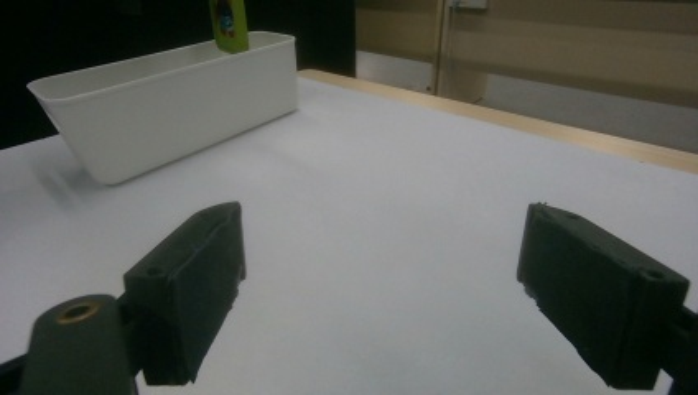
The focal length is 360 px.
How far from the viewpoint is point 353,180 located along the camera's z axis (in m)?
0.353

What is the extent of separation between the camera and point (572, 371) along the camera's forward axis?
0.628ft

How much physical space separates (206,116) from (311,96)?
196 millimetres

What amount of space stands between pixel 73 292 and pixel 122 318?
0.246 metres

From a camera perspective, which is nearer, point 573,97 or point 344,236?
point 344,236

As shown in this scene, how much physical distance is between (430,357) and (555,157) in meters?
0.269

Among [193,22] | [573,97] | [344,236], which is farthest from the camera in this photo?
[573,97]

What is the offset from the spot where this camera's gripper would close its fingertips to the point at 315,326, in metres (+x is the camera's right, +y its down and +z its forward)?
(-0.029, 0.074, 0.109)

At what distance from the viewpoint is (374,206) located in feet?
1.040

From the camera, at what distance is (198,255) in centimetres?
7.1

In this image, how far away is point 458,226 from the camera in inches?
11.42

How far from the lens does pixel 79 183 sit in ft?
1.219

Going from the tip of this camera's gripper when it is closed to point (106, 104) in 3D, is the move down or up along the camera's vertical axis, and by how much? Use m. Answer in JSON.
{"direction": "up", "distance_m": 0.091}

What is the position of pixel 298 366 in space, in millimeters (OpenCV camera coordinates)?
(-28, 95, 201)

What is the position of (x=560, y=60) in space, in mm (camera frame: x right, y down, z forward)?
(891, -576, 1493)

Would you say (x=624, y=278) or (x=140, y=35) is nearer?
(x=624, y=278)

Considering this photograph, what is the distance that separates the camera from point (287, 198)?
1.090 feet

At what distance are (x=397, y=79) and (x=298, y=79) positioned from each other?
1416 mm

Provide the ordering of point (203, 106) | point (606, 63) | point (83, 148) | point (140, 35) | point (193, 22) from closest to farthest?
point (83, 148)
point (203, 106)
point (140, 35)
point (193, 22)
point (606, 63)

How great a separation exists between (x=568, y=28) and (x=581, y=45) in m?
0.085

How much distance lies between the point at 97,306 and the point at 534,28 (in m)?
1.798

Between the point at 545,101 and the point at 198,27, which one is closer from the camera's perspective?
the point at 198,27

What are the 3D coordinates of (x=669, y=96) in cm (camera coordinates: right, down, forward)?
(121.4, -38.2, 134.6)

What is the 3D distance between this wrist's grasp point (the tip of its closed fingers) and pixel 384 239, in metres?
0.173

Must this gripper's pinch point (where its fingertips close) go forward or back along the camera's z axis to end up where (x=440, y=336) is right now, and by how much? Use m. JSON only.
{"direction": "forward", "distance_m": 0.100}

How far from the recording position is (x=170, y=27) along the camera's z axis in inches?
36.57

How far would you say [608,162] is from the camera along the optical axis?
1.150ft
